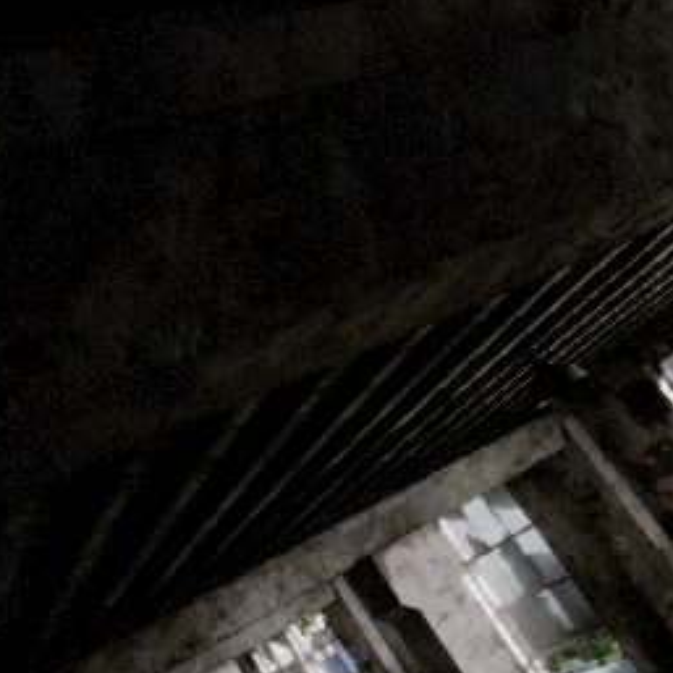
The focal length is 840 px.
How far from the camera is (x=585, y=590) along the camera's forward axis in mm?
10765

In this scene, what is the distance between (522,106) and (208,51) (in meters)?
0.65

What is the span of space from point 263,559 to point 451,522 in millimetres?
19051

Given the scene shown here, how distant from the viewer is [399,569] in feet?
26.3

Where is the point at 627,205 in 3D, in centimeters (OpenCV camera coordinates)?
(54, -24, 183)

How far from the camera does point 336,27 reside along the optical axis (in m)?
1.35

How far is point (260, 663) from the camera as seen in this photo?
709 inches

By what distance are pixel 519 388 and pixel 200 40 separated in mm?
7688

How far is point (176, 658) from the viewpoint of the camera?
6682 millimetres

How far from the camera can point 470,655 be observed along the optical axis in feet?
25.7

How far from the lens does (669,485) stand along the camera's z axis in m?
9.59

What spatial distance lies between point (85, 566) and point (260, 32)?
12.2ft

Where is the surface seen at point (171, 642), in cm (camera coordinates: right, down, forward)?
(-139, 260, 669)

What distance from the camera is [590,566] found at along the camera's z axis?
10.6 metres

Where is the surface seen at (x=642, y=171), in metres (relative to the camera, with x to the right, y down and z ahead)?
(0.56, -0.29, 1.79)

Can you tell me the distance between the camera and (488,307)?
458 centimetres

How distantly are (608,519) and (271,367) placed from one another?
934cm
